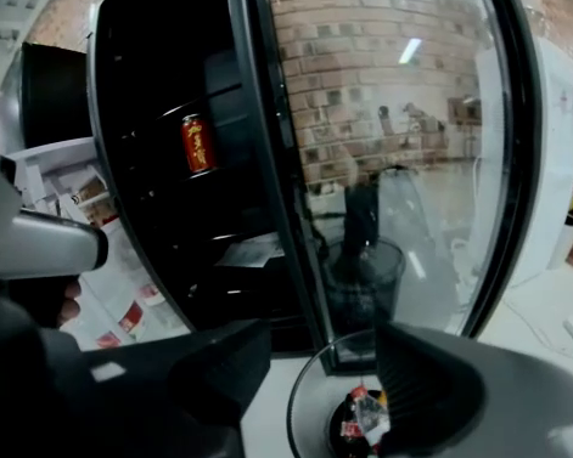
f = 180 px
The range from the camera to point (x=170, y=316) is 68.2 centimetres.
The range from the camera to point (x=217, y=341) is 5.9 centimetres.
The range from the camera to the fridge at (x=155, y=221) is 40.0 centimetres.
The range from the camera to point (x=224, y=107) is 51.4 centimetres.
The range from the camera to point (x=224, y=142) is 55.5 centimetres.
